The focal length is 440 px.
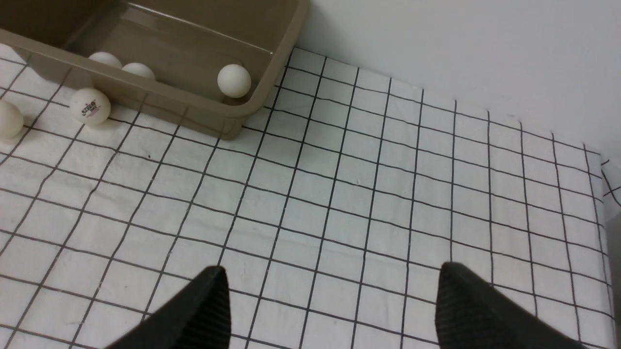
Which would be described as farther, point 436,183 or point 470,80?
point 470,80

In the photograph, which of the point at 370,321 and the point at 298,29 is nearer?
the point at 370,321

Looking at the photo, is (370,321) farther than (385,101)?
No

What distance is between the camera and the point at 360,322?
1.458 ft

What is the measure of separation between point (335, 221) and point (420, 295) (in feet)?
0.397

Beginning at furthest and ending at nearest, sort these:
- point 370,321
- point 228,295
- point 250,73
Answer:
point 250,73 > point 370,321 > point 228,295

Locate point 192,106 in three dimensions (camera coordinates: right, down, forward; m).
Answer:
(-0.127, -0.076, 0.439)

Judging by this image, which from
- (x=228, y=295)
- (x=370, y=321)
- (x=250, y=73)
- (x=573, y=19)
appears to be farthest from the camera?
(x=250, y=73)

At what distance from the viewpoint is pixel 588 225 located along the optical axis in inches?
22.05

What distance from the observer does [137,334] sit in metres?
0.082

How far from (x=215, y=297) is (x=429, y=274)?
41.5 cm

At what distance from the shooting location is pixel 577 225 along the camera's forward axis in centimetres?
55.7

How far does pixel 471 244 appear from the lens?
51.4 centimetres

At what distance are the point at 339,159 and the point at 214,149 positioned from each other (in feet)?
0.499

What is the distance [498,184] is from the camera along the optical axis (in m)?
0.569

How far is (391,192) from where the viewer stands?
0.533 m

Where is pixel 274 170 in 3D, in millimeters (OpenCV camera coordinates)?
(-54, -14, 520)

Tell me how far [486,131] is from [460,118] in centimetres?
4.1

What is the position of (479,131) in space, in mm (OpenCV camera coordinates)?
(221, -71, 612)

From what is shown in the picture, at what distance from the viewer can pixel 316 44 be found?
62.8cm

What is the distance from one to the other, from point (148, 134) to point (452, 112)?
40.4cm

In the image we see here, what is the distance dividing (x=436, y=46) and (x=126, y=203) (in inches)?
16.76

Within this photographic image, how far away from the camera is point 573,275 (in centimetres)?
51.7
